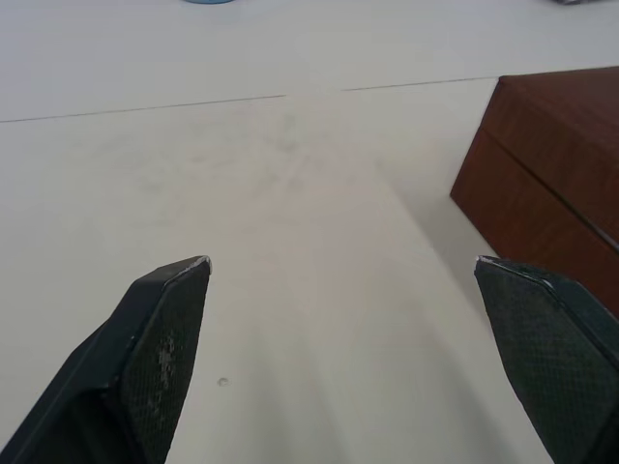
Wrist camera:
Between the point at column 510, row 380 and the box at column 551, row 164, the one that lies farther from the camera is the box at column 551, row 164.
